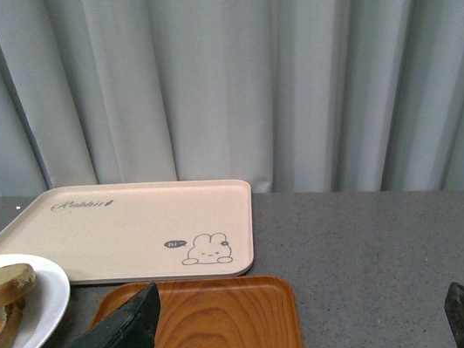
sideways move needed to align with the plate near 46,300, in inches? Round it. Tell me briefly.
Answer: 10 inches left.
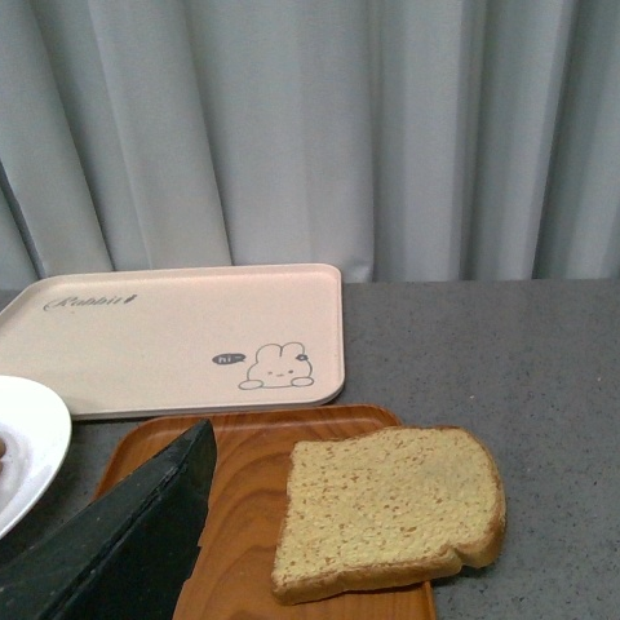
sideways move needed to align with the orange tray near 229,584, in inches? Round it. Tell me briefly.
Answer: 4 inches left.
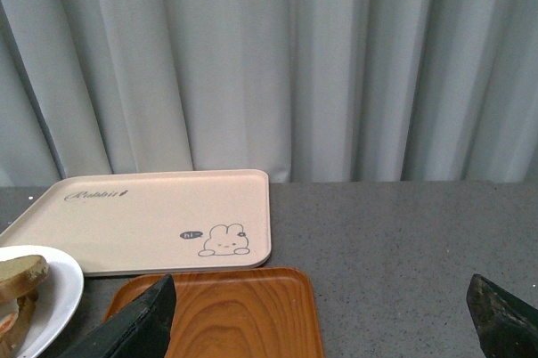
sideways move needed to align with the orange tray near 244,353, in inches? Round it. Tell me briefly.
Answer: 2 inches left.
